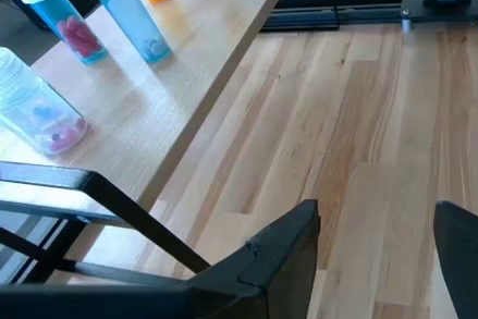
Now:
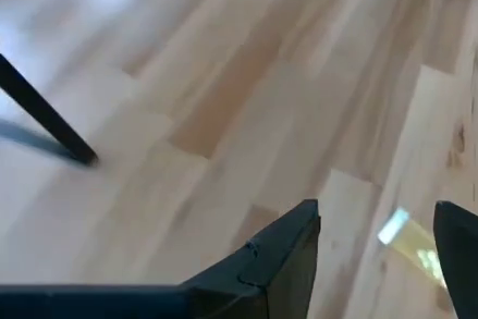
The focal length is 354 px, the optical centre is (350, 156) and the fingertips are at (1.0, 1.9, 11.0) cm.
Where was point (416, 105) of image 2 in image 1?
out of view
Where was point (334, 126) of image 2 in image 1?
[424, 210]
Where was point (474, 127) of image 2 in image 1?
out of view
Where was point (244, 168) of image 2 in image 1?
[358, 270]
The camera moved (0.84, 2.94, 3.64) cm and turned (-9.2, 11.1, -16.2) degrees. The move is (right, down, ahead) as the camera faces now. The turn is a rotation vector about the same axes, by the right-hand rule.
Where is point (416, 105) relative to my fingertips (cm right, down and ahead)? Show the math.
Match in image 1: out of view, so can't triangulate
Depth ≈ 32.3 cm
Right of the camera = (x - centre x) · depth / focal length = (416 - 350) · 32.3 / 354 = 6.0 cm
Down from the camera = (y - centre y) · depth / focal length = (105 - 156) · 32.3 / 354 = -4.7 cm
Offset = (right, down, depth) - fingertips = (6.0, -4.7, 32.3) - (1.0, 1.9, 11.0) = (5.0, -6.6, 21.3) cm
Between the fingers? no
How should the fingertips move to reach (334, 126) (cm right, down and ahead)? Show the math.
Match in image 1: (424, 210)
Lens distortion: small
Corrected for the turn = (424, 210) rotated by (9.2, -11.1, 16.2) degrees = (345, 161)
Shift in y = 161 - 126 = 35 px
Pixels from centre = 161 - 156 = 5 px
Depth = (focal length · move down - pixels from centre · move ahead) / shift = (354 · 2.94 - 5 · 3.64) / 35 = (1040.76 - 18.2) / 35 = 1022.56 / 35 = 29.2 cm
Right of the camera = (x - centre x) · depth / focal length = (334 - 350) · 29.2 / 354 = -1.3 cm
Down from the camera = (y - centre y) · depth / focal length = (126 - 156) · 29.2 / 354 = -2.5 cm
Offset = (right, down, depth) - fingertips = (-1.3, -2.5, 29.2) - (1.0, 1.9, 11.0) = (-2.3, -4.4, 18.2) cm
Between the fingers? no
